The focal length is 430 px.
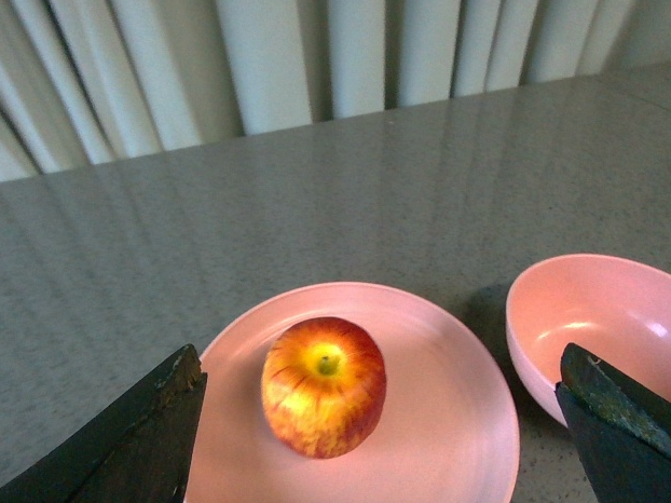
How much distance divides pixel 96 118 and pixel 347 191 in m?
0.314

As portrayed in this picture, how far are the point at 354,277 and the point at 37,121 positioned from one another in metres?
0.406

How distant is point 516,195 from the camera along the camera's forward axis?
0.457m

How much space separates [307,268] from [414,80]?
0.380 m

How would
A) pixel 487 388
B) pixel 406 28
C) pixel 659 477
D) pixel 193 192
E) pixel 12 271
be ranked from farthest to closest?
pixel 406 28 → pixel 193 192 → pixel 12 271 → pixel 487 388 → pixel 659 477

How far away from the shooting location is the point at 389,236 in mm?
409

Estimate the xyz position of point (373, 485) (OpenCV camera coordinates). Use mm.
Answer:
(21, 129, 235)

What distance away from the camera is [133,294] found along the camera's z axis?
0.360 meters

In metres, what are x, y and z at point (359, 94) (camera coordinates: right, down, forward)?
(0.034, -0.217, 0.599)

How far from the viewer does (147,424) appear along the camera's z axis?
73mm

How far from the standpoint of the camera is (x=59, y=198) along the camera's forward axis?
481 millimetres

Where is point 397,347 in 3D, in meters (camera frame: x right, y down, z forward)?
(0.043, 0.067, 0.299)

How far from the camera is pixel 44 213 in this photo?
458 mm

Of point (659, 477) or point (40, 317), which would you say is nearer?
point (659, 477)

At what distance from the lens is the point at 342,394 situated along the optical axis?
0.209m

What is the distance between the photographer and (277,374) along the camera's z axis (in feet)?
0.714

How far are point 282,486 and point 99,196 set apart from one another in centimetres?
38.9

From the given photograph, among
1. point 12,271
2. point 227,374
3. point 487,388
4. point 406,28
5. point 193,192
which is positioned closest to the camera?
point 487,388

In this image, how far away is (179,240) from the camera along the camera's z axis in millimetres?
414

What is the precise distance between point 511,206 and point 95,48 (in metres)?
0.463

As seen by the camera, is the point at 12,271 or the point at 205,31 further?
the point at 205,31

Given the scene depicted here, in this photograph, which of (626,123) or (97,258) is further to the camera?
(626,123)

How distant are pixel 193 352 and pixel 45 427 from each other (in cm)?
25.0
